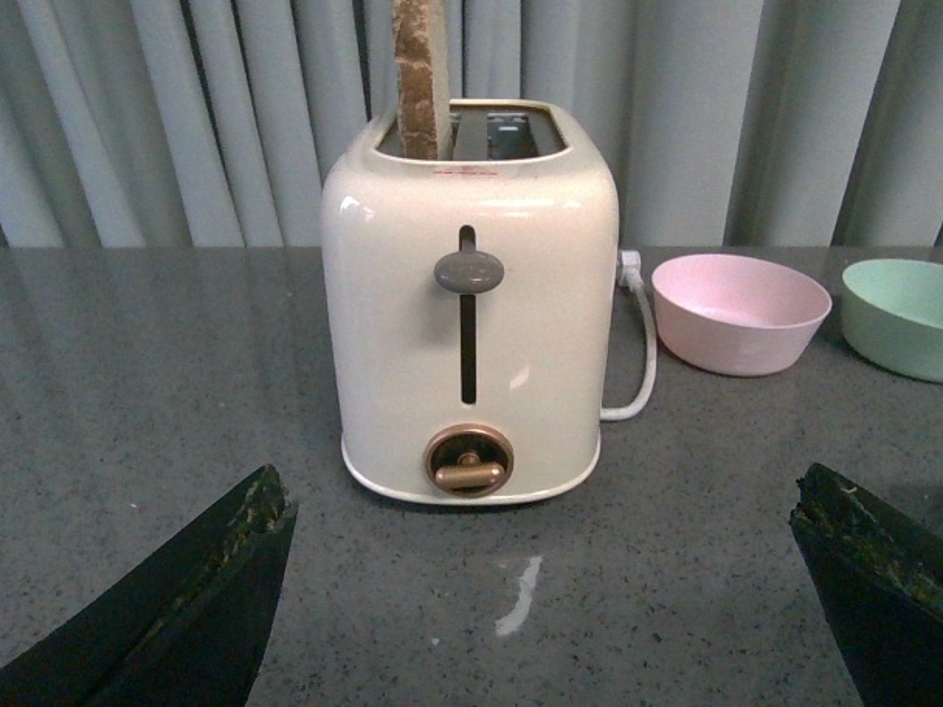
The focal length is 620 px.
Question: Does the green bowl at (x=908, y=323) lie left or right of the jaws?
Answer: Easy: right.

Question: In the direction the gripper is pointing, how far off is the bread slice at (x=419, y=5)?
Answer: Estimated 23.7 cm.

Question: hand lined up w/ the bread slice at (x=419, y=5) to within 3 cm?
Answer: no

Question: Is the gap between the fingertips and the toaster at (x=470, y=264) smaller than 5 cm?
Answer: no

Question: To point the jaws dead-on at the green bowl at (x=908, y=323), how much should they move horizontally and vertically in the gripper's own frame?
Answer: You'd move 26.4 cm to the right and 11.3 cm down.

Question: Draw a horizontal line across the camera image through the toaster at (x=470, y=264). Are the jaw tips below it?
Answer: Yes.

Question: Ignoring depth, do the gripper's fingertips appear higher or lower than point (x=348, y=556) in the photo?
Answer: In the photo, the gripper's fingertips appear higher than point (x=348, y=556).

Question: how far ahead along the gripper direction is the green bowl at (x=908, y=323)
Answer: 26.4 cm ahead.

